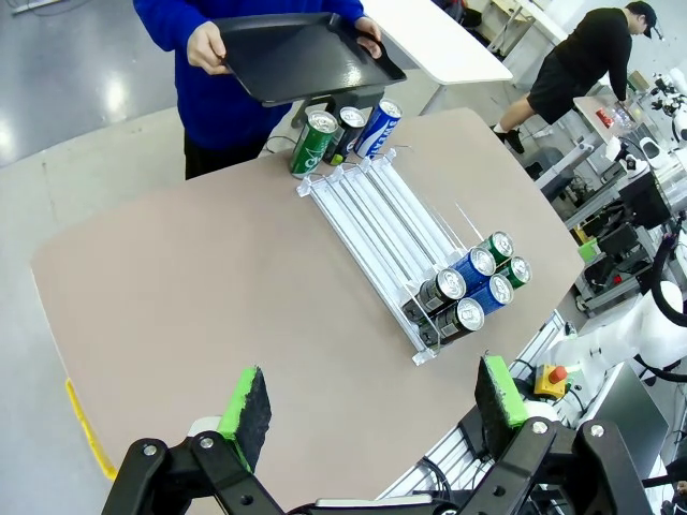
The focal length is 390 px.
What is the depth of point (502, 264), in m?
0.649
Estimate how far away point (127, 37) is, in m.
1.868
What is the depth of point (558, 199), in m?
2.555
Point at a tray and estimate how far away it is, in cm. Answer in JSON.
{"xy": [287, 58], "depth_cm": 65.7}
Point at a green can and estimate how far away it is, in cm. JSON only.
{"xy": [499, 244], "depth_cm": 62.8}
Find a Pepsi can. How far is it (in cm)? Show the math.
Pixel: (476, 267)
Opposite edges: (465, 255), (485, 280)
Span in the image = √((485 − 465)² + (280 − 255)²) = 32 px
Actual span ≈ 5.2 cm
Depth = focal length × actual span / span in the image = 390 × 5.2 / 32 = 63.4 cm
